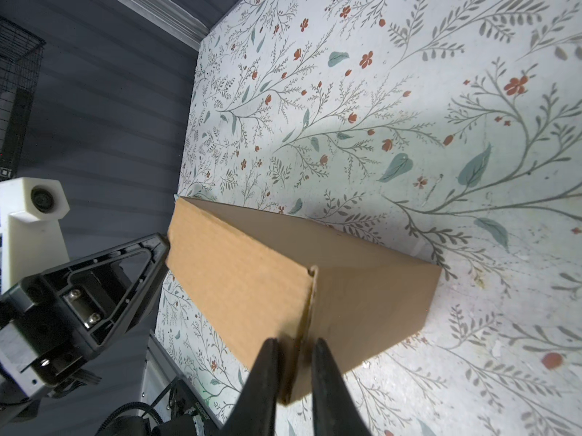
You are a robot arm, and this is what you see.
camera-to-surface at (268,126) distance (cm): 38.2
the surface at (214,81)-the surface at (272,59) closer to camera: surface at (272,59)
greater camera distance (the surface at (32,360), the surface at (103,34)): surface at (103,34)
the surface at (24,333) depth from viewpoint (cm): 15.6
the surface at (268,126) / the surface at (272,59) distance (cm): 11.0
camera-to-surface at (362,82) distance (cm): 26.6
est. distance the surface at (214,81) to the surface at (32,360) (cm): 54.1
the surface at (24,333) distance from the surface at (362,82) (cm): 33.7
